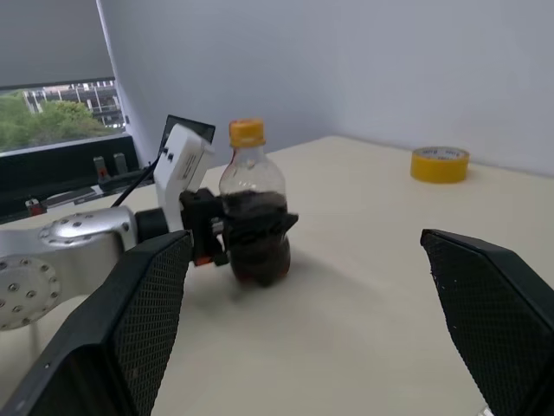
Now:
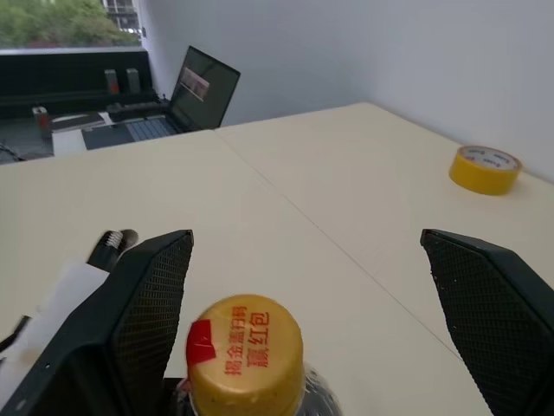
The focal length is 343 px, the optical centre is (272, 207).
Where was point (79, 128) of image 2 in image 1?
[71, 201]
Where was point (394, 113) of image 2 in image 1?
[357, 141]
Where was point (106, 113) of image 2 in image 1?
[96, 186]
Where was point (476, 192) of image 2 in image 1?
[437, 184]
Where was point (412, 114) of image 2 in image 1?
[372, 138]
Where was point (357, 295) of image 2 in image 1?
[338, 267]
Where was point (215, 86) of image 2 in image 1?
hidden
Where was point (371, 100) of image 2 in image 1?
[335, 134]
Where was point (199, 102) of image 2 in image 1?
hidden
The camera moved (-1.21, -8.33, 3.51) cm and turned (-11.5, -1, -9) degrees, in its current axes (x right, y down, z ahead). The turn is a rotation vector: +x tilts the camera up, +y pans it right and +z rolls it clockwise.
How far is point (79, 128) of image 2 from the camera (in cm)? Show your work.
Match in image 1: (71, 201)
Lens distortion: small
Without the rotation = (71, 201) rotated by (11.5, 1, 9) degrees = (81, 100)
Shift in y = 100 - 128 = -28 px
Pixels from centre = 100 - 207 = -107 px
Depth = (focal length × move down - pixels from centre × move ahead) / shift = (343 × (-8.33) - (-107) × 3.51) / (-28) = (-2857.19 - (-375.57)) / (-28) = -2481.62 / (-28) = 88.6 cm
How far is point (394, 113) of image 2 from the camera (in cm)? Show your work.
Match in image 1: (357, 141)
Lens distortion: small
Without the rotation = (357, 141) rotated by (11.5, 1, 9) degrees = (384, 81)
Shift in y = 81 - 113 = -32 px
Pixels from centre = 81 - 207 = -126 px
Depth = (focal length × move down - pixels from centre × move ahead) / shift = (343 × (-8.33) - (-126) × 3.51) / (-32) = (-2857.19 - (-442.26)) / (-32) = -2414.93 / (-32) = 75.5 cm
